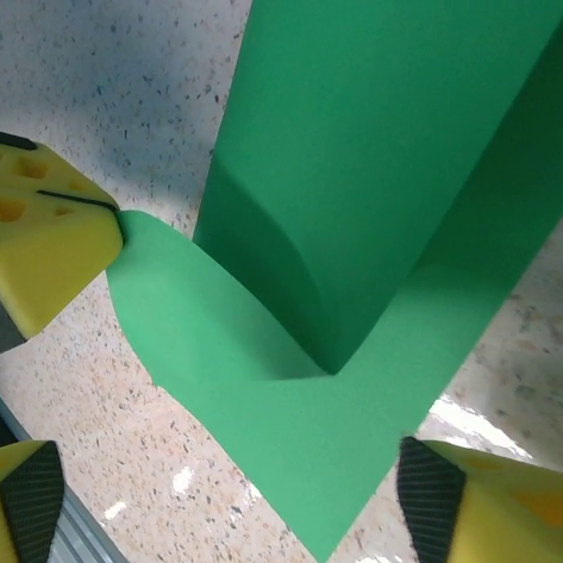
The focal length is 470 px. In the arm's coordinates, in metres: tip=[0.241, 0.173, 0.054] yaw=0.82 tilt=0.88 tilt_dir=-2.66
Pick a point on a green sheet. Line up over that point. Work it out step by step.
Green sheet: at (313, 435)
Going straight down, the gripper lands at: (367, 394)
Gap right in the picture ≈ -0.018 m
Gap up in the picture ≈ -0.019 m
Picture right, in the arm's axes = (cos(yaw), sin(yaw)) = (cos(0.82), sin(0.82)) = (0.682, 0.731)
Picture up, in the arm's axes = (-sin(yaw), cos(yaw)) = (-0.731, 0.682)
Move = gap right × picture right + gap up × picture up = -0.018 × (0.682, 0.731) + (-0.019) × (-0.731, 0.682) = (0.002, -0.026) m
Target = tip + move = (0.241, 0.173) + (0.002, -0.026) = (0.243, 0.147) m
Length of the move = √(0.002² + (-0.026)²) = 0.026 m
Lined up already (within 0.02 m)? 0.026 ≥ 0.02, so no
